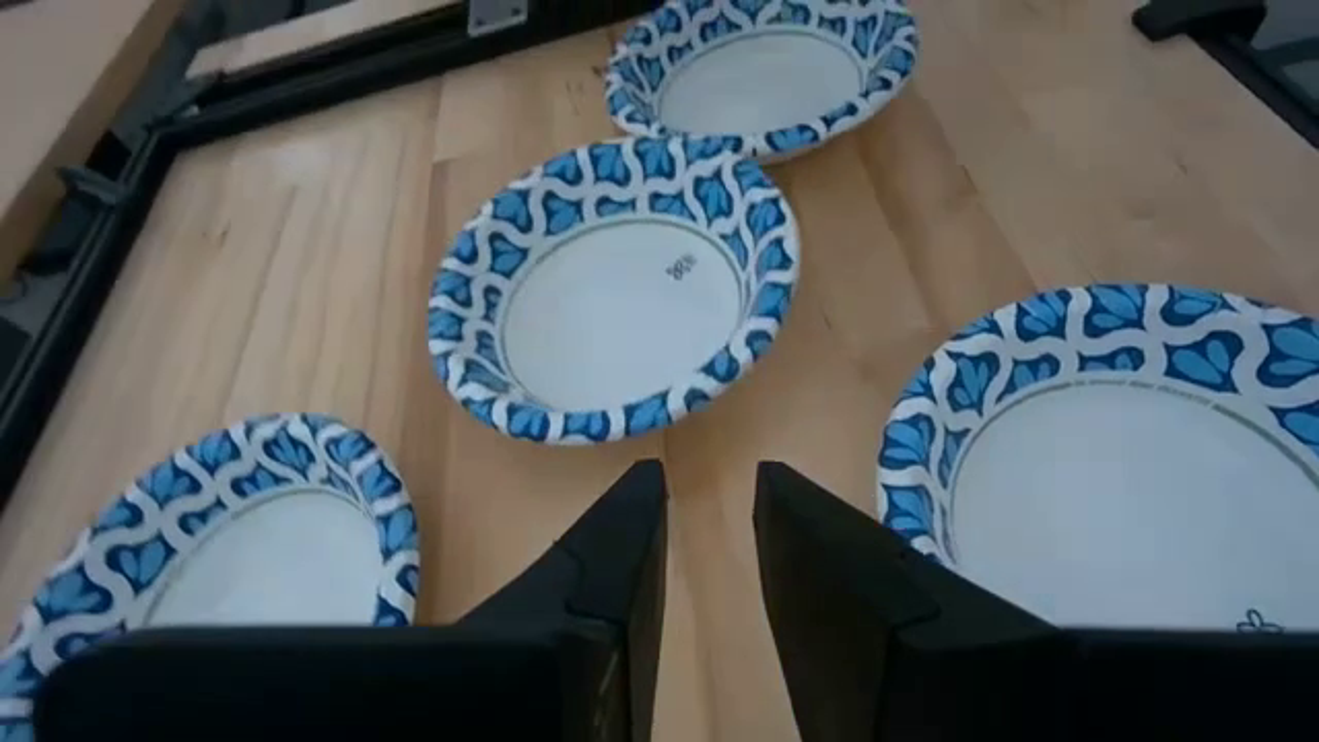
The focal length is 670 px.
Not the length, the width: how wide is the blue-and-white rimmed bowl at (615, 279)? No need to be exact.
7 inches

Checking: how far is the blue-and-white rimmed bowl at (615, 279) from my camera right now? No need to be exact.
Maybe 14 inches.

